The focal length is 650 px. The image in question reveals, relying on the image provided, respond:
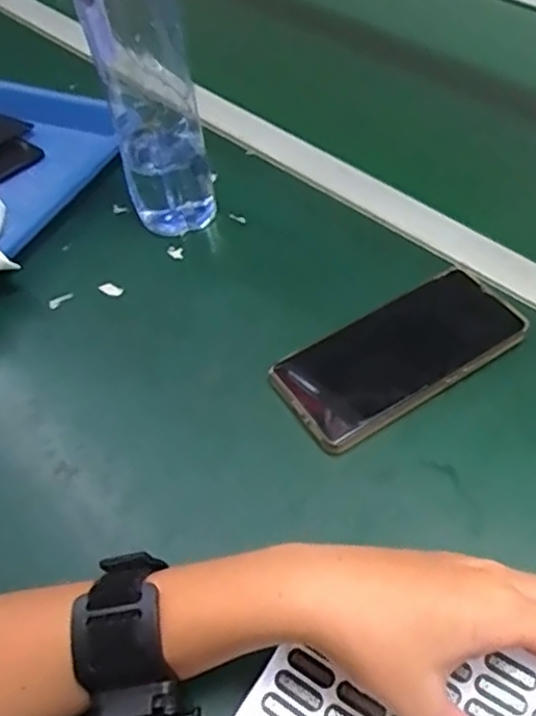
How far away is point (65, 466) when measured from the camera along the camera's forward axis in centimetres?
40.0

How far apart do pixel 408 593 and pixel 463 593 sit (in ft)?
0.078

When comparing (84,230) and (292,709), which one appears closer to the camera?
(292,709)

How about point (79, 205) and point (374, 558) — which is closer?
point (374, 558)

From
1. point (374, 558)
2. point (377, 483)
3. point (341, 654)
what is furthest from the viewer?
point (377, 483)

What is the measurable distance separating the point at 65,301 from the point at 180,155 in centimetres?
14.3

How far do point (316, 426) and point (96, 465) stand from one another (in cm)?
13.5

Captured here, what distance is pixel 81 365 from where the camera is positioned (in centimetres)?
45.2

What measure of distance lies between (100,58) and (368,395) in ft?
0.950

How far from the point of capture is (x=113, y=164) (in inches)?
23.03

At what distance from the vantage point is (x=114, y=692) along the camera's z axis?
0.271 m

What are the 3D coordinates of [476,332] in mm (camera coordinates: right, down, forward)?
(140, -17, 425)

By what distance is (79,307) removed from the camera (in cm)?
49.2

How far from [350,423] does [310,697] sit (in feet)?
0.506

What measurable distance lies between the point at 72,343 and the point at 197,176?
16.6cm

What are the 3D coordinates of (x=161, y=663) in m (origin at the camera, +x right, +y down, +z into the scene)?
(-0.043, 0.124, 0.268)

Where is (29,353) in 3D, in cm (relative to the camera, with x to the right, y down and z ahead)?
(-16.5, -0.3, 46.6)

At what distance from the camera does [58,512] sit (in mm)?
388

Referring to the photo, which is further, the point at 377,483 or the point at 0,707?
the point at 377,483

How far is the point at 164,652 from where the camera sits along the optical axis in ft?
0.869

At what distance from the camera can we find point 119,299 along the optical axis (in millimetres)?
494

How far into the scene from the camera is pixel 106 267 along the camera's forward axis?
0.518m

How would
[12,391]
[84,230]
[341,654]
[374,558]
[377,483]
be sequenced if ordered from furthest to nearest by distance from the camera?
[84,230], [12,391], [377,483], [374,558], [341,654]
